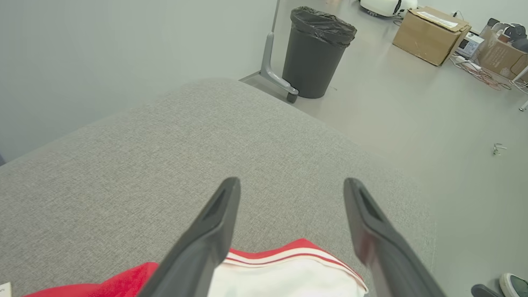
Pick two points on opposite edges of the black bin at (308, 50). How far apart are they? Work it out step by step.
Real size ≈ 23.4 cm
Opposite edges: (289, 41), (336, 65)
Size in the image = √((336 - 289)² + (65 - 41)²) = 53 px
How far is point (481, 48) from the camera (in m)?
2.341
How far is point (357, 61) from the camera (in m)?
1.762
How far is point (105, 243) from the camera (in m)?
0.239
